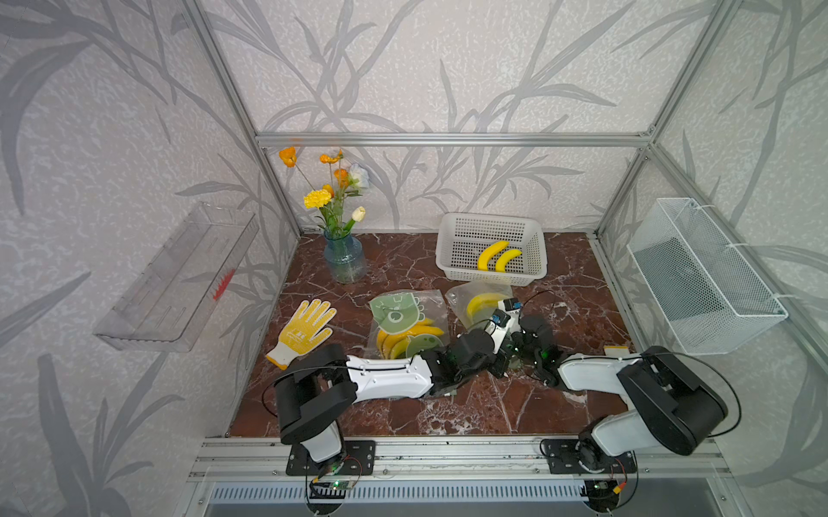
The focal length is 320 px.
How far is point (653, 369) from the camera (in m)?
0.514
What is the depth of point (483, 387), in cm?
86.2
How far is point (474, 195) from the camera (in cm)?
115.4
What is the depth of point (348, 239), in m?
0.967
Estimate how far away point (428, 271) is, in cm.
111.8
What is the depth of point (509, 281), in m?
1.032
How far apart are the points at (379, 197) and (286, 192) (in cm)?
32.2
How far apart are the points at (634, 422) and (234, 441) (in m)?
0.889
